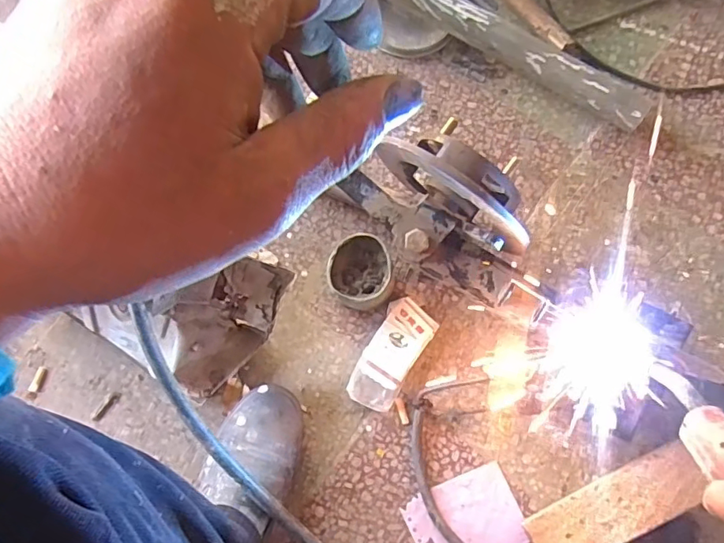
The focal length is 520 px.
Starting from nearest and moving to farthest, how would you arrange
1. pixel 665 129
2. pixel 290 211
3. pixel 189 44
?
pixel 189 44, pixel 290 211, pixel 665 129

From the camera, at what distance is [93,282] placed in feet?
0.449

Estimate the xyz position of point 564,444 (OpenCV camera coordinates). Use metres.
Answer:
(0.243, 0.208, 0.630)

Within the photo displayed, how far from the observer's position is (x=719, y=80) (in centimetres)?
74.4

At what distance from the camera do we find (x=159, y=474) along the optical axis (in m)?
0.409

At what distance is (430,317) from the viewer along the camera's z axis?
666 millimetres

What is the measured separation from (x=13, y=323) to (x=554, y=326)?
0.514 m

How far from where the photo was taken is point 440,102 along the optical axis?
0.753m

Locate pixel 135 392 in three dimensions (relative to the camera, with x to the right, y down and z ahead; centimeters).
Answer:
(-29.2, 15.6, 67.7)

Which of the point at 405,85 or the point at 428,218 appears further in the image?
the point at 428,218

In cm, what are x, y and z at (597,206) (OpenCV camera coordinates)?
(31.6, -8.7, 70.3)

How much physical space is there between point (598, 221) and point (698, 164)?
0.541 ft

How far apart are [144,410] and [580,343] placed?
20.84 inches

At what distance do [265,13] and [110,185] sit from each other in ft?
0.189

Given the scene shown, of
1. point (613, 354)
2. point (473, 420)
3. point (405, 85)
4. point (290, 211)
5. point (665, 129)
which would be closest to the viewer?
point (290, 211)

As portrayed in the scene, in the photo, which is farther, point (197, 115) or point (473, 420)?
point (473, 420)

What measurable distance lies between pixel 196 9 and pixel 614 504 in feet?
2.075

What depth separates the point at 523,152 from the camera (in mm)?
727

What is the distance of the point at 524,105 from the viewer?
0.746m

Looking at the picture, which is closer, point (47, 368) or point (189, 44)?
point (189, 44)

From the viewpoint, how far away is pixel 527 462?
0.629 meters

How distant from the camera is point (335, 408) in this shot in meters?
0.658

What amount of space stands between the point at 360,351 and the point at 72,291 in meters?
0.551
